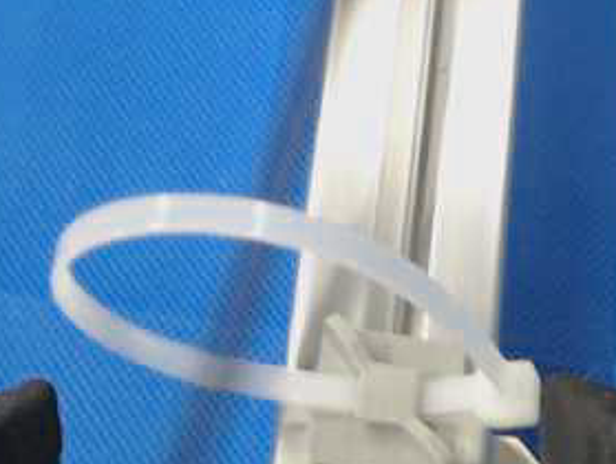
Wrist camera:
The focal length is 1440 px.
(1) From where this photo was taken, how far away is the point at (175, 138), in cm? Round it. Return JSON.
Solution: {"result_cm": 25}
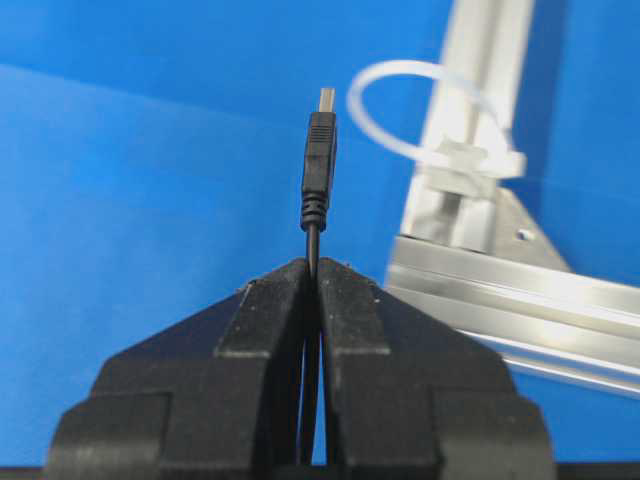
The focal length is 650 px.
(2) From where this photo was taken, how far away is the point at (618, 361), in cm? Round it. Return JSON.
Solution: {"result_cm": 21}
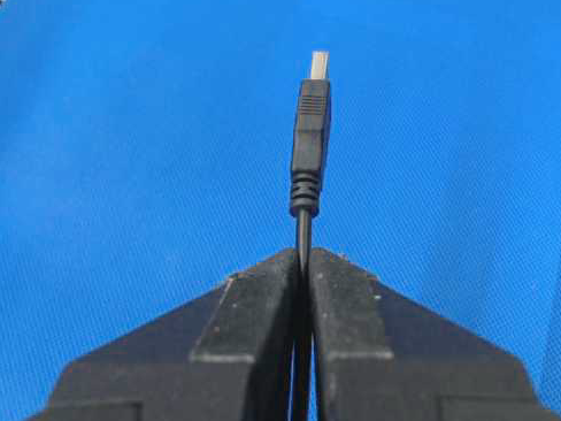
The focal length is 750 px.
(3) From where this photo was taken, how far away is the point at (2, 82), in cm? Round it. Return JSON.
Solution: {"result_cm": 28}
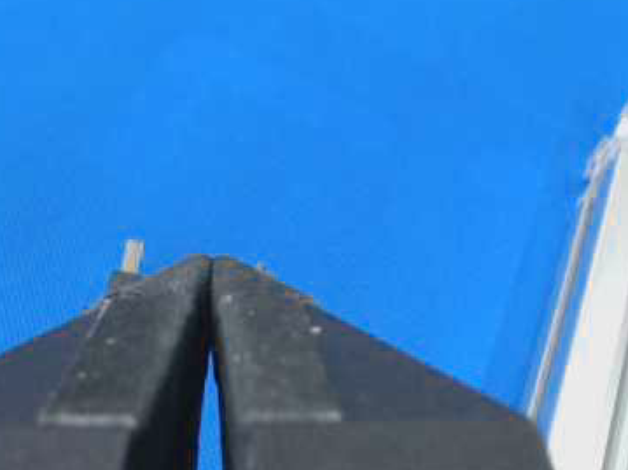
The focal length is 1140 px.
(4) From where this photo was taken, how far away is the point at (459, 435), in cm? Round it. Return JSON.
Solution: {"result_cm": 9}
